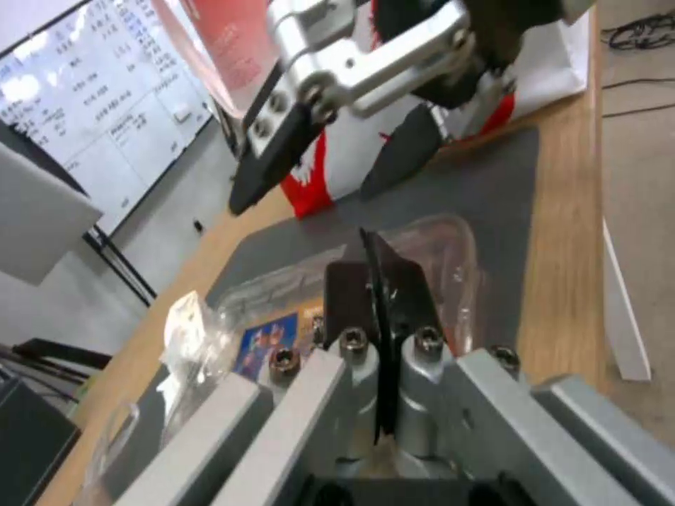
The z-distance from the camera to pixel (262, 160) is 130 millimeters.
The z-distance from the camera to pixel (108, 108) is 2358 millimeters.
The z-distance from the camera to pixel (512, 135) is 245 millimeters.
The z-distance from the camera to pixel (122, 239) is 2550 millimeters.
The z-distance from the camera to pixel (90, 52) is 2286 millimeters.
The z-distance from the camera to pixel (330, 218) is 352 millimeters.
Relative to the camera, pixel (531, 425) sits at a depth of 66 millimeters.
